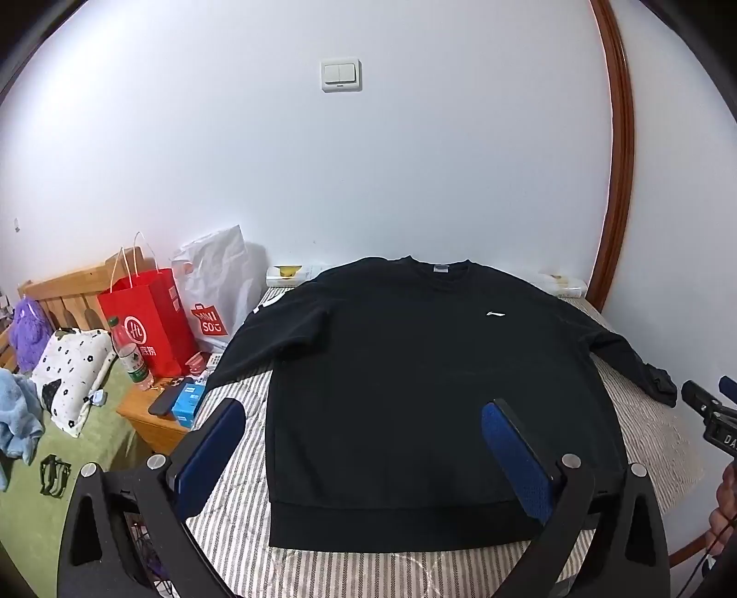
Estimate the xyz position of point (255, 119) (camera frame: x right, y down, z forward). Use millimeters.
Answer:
(-251, -455, 498)

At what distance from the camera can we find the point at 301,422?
34.2 centimetres

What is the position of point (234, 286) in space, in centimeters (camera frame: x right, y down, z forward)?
(-31.1, -7.5, 62.4)

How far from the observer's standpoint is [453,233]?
0.64 meters

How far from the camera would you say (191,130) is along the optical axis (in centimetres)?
49.4

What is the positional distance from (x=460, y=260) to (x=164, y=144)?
0.84 meters

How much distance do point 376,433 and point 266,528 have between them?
0.18 metres

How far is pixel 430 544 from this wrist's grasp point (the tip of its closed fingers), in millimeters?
216

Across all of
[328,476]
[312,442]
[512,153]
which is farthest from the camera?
[512,153]

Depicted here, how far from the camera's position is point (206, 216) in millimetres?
625

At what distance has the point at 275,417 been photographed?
1.129 ft

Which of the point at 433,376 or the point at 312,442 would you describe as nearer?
the point at 312,442

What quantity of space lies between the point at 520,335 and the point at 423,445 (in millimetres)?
317

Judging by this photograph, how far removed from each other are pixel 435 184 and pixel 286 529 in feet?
2.20

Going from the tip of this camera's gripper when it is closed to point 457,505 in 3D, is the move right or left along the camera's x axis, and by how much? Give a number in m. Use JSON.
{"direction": "right", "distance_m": 0.100}

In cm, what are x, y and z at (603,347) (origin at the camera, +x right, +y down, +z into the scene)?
(47.5, 5.9, 42.0)

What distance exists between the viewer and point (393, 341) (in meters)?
0.48

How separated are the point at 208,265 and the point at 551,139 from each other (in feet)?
2.87

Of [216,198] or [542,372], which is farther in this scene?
[216,198]

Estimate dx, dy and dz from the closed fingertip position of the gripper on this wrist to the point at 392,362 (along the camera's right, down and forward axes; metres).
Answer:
(0.043, 0.034, 0.313)

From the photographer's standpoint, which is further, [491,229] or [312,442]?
[491,229]

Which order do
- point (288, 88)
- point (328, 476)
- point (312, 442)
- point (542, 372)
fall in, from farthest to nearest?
1. point (288, 88)
2. point (542, 372)
3. point (312, 442)
4. point (328, 476)

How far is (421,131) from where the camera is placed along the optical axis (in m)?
0.52

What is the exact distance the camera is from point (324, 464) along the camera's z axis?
29.4 cm

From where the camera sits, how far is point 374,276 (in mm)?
626

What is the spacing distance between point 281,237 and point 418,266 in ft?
1.11

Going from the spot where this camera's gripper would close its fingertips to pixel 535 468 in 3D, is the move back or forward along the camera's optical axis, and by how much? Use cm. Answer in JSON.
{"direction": "back", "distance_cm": 6.2}
